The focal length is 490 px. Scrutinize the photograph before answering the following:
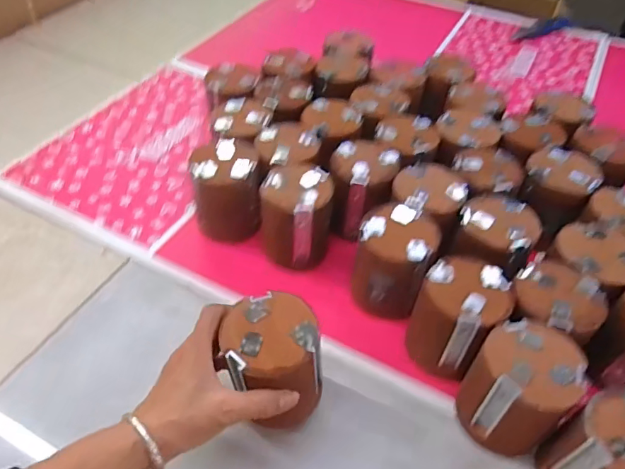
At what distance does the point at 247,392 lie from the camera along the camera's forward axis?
14.11 inches

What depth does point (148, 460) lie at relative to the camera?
326 millimetres

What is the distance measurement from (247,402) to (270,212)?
228 mm

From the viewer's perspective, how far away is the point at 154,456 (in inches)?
12.85

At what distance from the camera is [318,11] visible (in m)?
1.144

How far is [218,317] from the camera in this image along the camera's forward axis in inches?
15.52

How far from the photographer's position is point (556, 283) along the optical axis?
18.10 inches

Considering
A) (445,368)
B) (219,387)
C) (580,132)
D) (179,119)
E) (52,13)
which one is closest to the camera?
(219,387)

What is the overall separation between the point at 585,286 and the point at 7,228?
25.92 inches

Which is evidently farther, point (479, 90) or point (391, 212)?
point (479, 90)

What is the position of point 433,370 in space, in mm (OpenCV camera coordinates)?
(120, 136, 493)

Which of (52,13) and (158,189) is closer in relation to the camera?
(158,189)

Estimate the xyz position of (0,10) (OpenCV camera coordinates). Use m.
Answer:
(-0.620, -0.442, 0.955)

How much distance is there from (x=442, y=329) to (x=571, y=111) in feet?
1.338

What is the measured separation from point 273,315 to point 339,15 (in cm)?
93.1

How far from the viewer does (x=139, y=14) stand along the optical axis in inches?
48.44

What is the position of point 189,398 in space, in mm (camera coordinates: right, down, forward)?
(-90, 119, 346)

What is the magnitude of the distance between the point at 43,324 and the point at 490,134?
0.575 meters

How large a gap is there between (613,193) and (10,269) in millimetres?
697

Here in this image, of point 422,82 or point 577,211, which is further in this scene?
point 422,82

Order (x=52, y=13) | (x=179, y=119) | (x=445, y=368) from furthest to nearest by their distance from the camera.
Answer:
(x=52, y=13)
(x=179, y=119)
(x=445, y=368)

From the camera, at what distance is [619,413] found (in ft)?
1.232

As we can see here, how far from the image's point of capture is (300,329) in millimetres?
380
